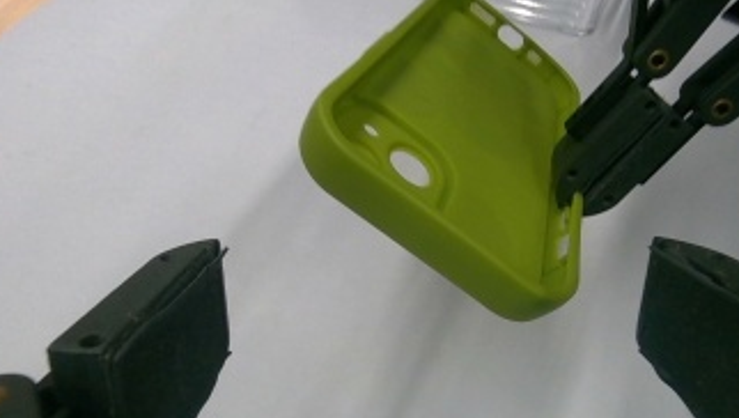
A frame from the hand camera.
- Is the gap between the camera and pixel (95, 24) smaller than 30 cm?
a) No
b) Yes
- a) No
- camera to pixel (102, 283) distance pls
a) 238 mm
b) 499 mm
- a) 238 mm
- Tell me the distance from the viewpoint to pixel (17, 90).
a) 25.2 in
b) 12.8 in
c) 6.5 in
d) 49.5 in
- b) 12.8 in
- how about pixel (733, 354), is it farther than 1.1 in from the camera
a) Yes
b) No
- a) Yes
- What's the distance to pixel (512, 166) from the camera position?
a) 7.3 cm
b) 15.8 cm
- b) 15.8 cm
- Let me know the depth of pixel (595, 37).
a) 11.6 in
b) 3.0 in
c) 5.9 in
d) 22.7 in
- a) 11.6 in
